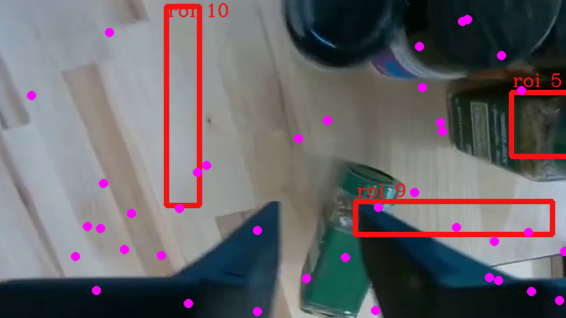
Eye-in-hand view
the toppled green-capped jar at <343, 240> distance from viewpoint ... 198 millimetres
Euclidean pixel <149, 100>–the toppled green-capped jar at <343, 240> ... 200 millimetres
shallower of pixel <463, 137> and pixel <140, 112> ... Pixel <463, 137>
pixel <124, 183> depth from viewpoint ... 286 millimetres
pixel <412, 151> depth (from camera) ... 218 millimetres
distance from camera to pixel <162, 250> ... 302 millimetres
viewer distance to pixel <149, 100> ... 267 millimetres
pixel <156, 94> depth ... 265 millimetres
